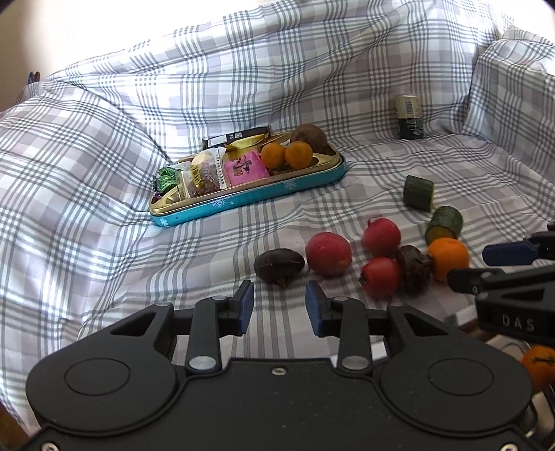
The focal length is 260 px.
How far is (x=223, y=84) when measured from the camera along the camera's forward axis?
0.423 meters

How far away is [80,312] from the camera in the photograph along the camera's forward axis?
0.243 m

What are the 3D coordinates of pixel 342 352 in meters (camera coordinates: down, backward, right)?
(0.035, -0.065, 0.017)

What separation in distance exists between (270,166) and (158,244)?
0.606 feet

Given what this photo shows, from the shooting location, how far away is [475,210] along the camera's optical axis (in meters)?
0.243

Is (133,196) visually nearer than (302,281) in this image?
No

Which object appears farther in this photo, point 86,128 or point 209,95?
point 209,95

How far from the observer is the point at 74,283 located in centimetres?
25.2

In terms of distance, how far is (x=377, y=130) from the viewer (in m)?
0.488

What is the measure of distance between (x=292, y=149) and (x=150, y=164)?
29.1cm

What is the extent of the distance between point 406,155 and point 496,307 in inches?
13.57

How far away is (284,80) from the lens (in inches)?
16.86

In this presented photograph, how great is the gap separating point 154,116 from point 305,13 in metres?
0.360

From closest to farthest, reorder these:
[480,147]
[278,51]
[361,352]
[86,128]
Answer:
[361,352]
[86,128]
[480,147]
[278,51]

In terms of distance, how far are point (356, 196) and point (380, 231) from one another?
0.341ft

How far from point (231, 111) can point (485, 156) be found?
481 mm

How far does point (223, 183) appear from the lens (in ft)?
1.112

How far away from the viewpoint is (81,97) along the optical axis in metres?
0.360

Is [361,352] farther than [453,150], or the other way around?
[453,150]

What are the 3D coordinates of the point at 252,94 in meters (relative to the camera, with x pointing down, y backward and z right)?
(-0.246, -0.435, -0.053)

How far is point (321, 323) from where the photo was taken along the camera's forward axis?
0.097m

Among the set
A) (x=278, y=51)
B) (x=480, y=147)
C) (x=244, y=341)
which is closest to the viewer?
(x=244, y=341)

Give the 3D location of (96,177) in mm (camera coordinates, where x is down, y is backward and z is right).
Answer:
(-78, -329, -291)
